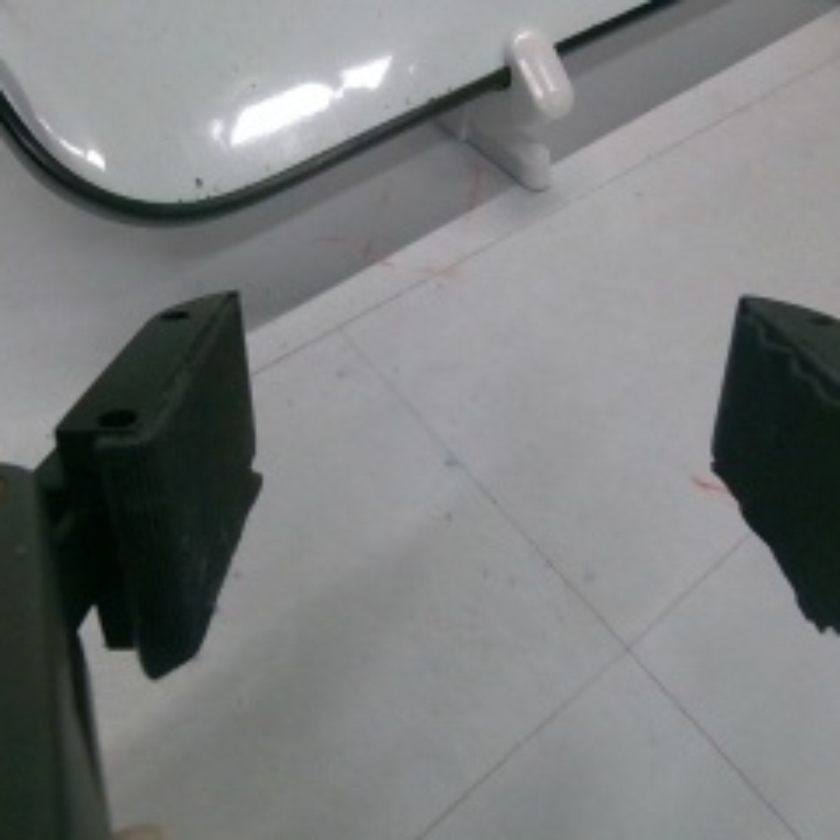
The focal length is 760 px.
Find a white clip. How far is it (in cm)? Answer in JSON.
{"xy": [495, 124], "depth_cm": 20.0}
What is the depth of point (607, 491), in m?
0.159
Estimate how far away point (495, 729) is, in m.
0.131
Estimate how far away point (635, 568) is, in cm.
15.0
